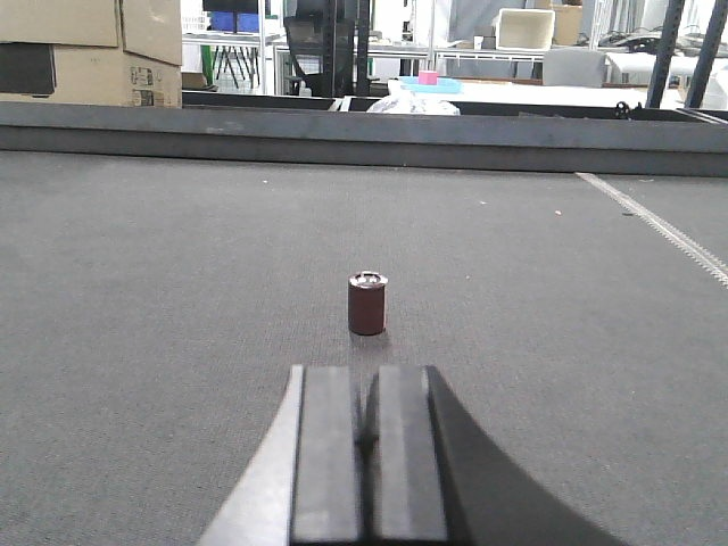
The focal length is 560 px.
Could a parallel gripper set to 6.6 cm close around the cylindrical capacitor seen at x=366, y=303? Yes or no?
Yes.
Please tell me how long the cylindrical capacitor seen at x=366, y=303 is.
5.0 cm.
